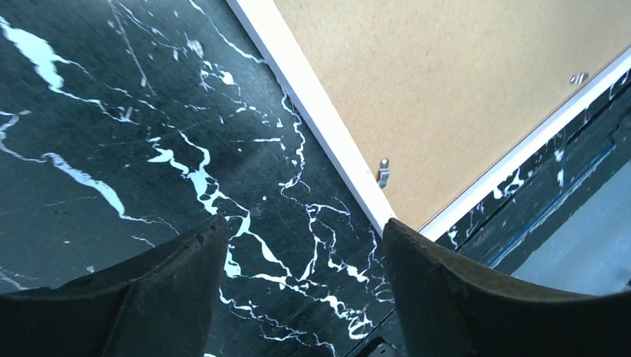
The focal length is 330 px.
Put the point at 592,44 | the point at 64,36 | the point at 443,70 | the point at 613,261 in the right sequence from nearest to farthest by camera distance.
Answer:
the point at 64,36, the point at 443,70, the point at 592,44, the point at 613,261

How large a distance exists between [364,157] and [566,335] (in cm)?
19.1

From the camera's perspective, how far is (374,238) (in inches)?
11.37

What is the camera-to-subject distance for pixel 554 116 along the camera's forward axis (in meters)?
0.305

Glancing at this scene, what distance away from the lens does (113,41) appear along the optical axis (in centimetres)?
15.5

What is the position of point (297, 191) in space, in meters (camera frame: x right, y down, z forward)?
(-0.013, 0.009, 0.235)

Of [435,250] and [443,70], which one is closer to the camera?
[435,250]

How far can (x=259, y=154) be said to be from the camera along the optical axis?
0.692ft

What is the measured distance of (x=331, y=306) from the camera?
300 millimetres

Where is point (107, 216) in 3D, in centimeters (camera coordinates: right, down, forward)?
(-11.9, 2.2, 18.5)

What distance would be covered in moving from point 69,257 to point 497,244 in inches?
15.92

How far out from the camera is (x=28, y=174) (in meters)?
0.161

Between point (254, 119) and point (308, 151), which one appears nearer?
point (254, 119)

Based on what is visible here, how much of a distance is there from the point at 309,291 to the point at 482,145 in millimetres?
193

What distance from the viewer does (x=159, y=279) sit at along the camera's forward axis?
82mm

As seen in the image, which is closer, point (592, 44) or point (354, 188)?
point (354, 188)

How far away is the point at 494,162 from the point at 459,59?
0.372ft

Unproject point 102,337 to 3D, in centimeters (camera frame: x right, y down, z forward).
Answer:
(-4.0, 3.0, 6.0)

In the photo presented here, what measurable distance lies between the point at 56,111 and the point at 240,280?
0.513 ft

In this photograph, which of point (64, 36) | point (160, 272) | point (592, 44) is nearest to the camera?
point (160, 272)

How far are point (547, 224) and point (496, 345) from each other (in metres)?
0.439

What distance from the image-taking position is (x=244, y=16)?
0.569 ft

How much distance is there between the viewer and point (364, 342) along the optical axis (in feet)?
1.161
